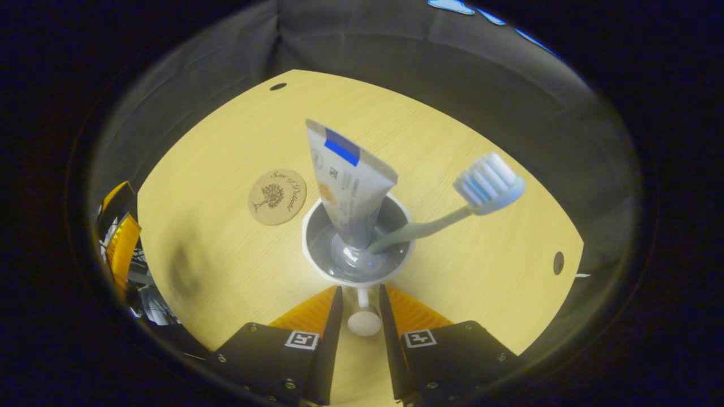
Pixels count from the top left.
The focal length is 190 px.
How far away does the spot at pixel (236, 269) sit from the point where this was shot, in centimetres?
19.7 cm.
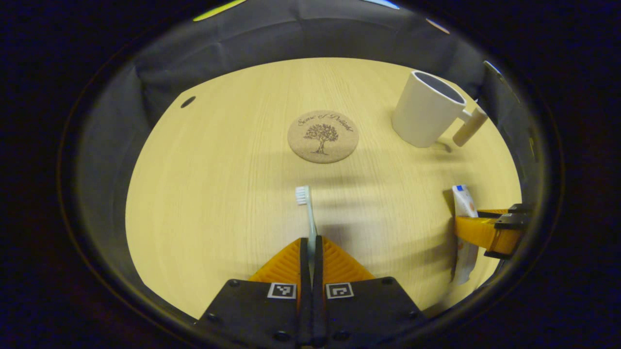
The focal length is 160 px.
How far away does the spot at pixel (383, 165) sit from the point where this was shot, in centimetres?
16.8 cm.
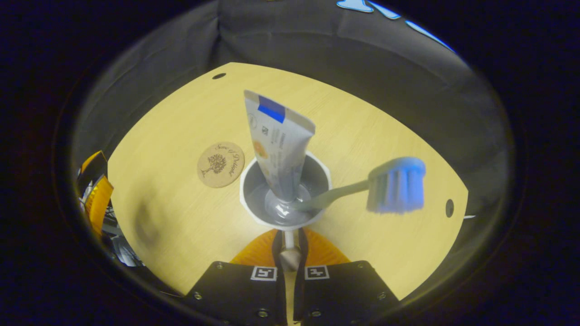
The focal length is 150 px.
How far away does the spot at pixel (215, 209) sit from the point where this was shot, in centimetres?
20.2 cm.
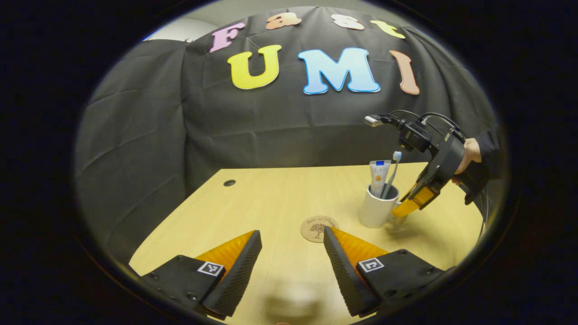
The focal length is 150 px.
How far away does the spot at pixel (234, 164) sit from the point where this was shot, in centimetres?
85.4 cm.
